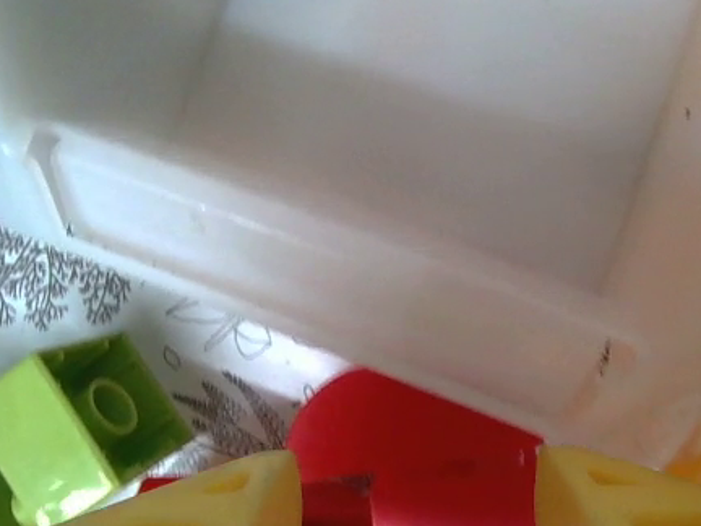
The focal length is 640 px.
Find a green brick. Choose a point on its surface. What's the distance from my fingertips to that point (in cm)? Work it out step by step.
Where the fingertips would meet: at (418, 478), depth ≈ 9.3 cm
Green brick: at (78, 416), depth ≈ 12.9 cm
Ahead = object depth − fingertip depth = 12.9 − 9.3 = 3.6 cm
Right of the fingertips ≈ -6.9 cm
Down from the fingertips ≈ 0.1 cm
Distance = √(ahead² + right² + down²) = √(3.6² + (-6.9)² + 0.1²) = 7.8 cm
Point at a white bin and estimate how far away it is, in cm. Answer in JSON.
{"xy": [544, 130], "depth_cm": 14.1}
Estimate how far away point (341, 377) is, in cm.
11.4
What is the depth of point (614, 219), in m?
0.140
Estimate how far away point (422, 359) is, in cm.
10.9
